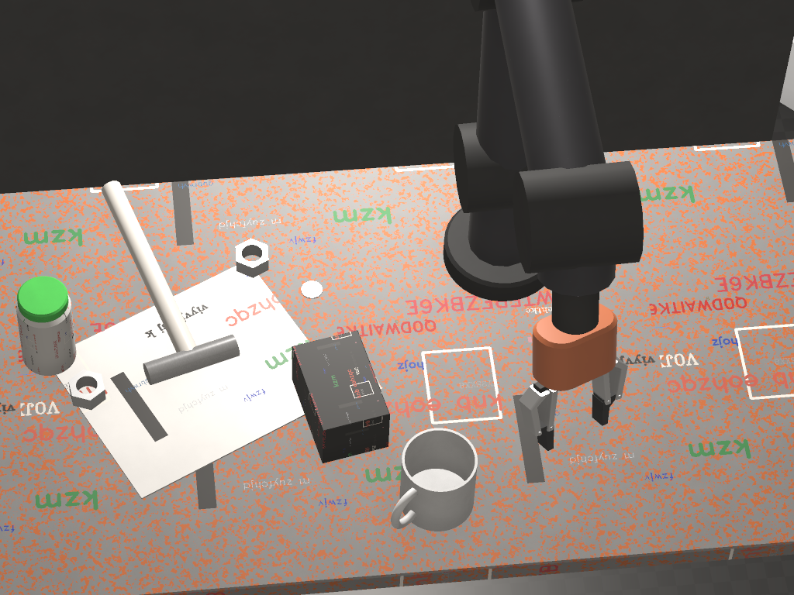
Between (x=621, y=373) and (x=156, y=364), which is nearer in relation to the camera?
(x=621, y=373)

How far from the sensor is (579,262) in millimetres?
2850

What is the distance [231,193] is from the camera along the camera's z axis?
3.48m

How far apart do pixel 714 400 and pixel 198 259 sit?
25.11 inches

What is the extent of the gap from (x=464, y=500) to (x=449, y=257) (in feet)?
1.15

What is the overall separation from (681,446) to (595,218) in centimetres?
53.5

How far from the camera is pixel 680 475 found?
325.5 centimetres

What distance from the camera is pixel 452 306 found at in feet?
11.11

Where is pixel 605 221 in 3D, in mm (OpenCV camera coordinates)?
(208, -76, 2826)

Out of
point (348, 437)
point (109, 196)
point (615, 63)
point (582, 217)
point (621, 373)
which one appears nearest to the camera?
point (582, 217)

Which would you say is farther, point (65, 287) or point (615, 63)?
point (615, 63)

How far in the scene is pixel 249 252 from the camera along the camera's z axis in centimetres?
341.4

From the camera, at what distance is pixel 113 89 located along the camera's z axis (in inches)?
149.88

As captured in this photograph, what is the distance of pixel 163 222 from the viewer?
3.45 metres

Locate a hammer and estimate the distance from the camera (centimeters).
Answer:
(163,300), 334.4 centimeters

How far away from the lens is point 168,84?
381.1 cm

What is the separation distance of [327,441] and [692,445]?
1.391 ft

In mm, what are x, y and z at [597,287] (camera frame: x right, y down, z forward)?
(203, -11, 2883)
